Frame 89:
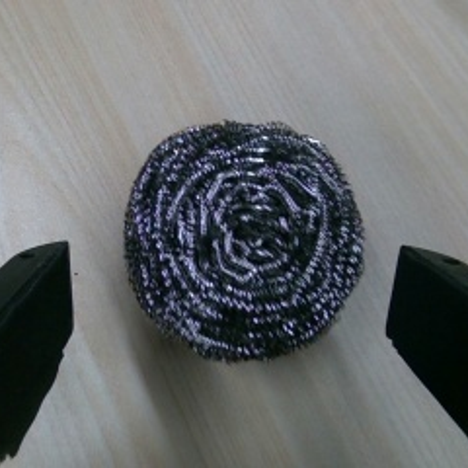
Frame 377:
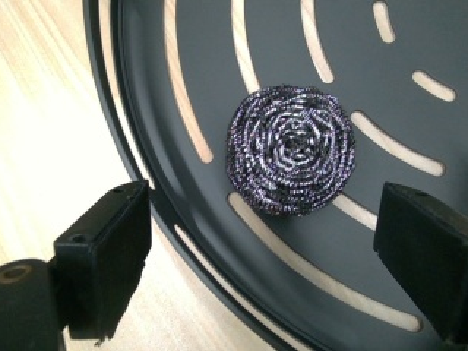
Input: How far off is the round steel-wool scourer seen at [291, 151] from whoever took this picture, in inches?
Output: 5.3 inches
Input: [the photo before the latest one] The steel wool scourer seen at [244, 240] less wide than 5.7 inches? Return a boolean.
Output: True
